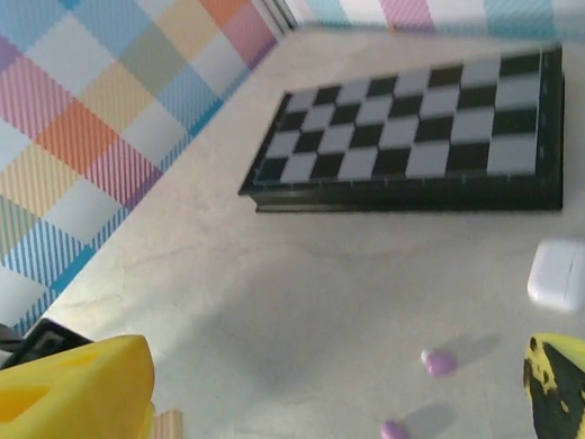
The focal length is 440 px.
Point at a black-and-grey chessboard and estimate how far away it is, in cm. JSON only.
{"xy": [425, 139], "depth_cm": 46.2}
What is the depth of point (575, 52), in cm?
49.5
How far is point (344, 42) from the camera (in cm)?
72.7
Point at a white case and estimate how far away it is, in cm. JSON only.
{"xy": [563, 274], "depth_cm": 34.0}
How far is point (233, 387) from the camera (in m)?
0.439
